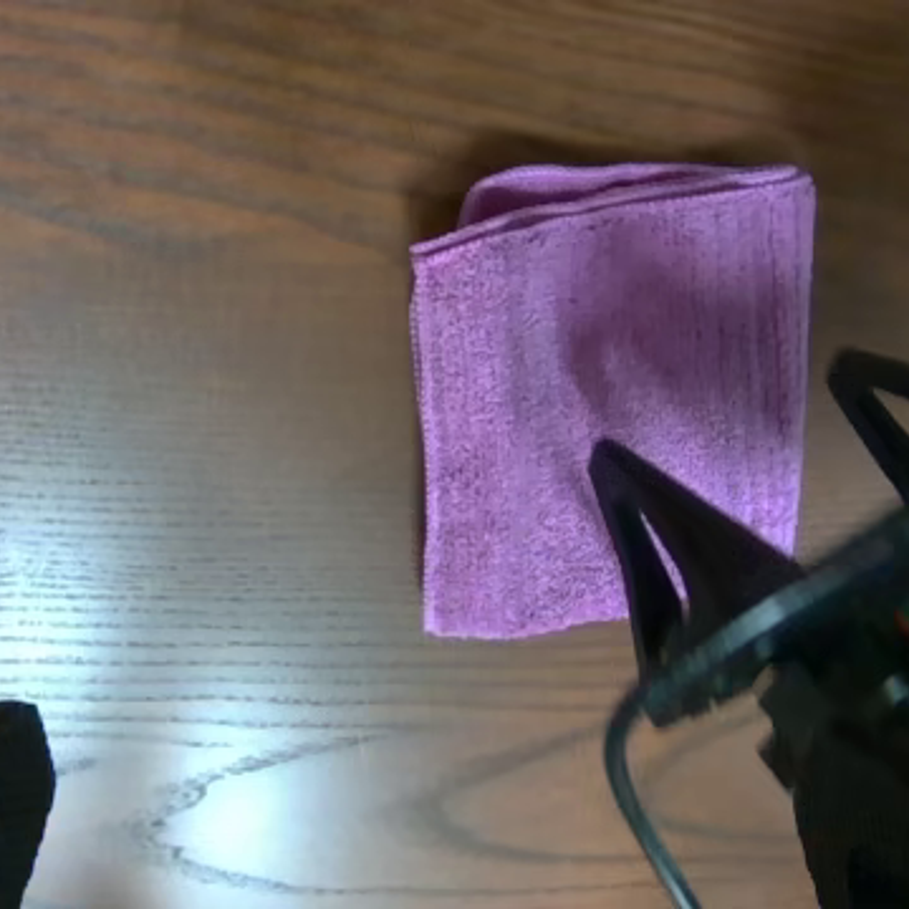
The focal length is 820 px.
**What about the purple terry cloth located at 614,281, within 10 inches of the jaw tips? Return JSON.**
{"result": true}

